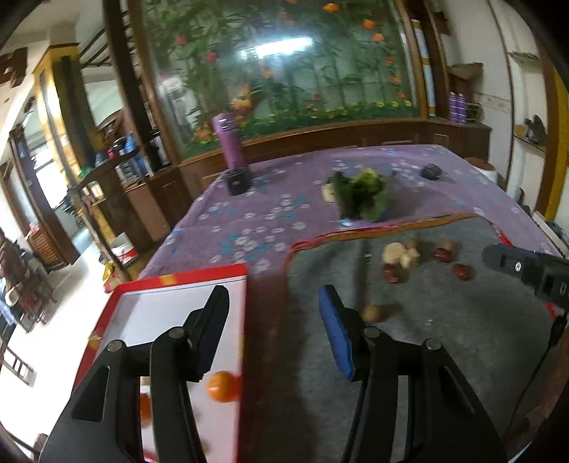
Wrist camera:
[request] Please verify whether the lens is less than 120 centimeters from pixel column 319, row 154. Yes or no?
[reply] yes
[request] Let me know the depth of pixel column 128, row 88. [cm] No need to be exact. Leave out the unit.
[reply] 110
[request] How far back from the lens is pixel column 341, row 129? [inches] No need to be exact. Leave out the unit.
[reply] 48
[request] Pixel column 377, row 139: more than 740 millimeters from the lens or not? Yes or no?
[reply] yes
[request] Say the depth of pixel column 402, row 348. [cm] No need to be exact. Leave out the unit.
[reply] 6
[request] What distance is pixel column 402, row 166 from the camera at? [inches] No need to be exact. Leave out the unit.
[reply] 20
